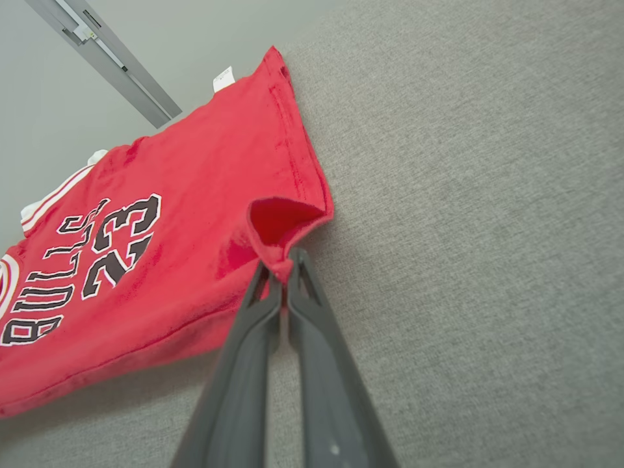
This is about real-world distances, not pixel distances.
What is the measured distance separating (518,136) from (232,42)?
625 millimetres

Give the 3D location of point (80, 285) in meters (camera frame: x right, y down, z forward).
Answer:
(-0.194, 0.043, 0.247)

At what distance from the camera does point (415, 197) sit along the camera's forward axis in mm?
172

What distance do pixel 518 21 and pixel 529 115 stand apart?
3.44 inches

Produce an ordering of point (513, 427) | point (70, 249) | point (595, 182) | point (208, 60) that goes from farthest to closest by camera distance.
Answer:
1. point (208, 60)
2. point (70, 249)
3. point (595, 182)
4. point (513, 427)

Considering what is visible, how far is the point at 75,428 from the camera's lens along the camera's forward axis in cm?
18.8

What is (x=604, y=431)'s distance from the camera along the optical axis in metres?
0.107

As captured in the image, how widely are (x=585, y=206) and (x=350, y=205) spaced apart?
100mm

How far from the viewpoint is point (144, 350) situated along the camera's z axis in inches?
6.22

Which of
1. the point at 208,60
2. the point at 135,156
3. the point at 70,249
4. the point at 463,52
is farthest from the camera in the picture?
the point at 208,60

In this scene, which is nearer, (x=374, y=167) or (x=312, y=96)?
(x=374, y=167)

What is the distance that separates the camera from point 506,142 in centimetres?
16.8

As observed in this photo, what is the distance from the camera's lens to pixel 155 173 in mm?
286

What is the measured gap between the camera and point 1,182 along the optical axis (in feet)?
2.251

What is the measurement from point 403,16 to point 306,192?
18.9cm

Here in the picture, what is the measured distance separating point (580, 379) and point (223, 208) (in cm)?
19.5

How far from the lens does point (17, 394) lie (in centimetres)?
17.7

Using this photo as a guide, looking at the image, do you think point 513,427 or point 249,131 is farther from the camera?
point 249,131

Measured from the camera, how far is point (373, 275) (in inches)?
6.29

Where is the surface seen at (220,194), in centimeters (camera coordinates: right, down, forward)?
(-6.6, -2.9, 22.7)

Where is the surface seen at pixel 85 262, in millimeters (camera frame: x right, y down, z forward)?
(-201, 25, 262)

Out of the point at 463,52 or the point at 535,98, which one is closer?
the point at 535,98

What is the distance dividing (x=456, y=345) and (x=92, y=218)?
322 millimetres
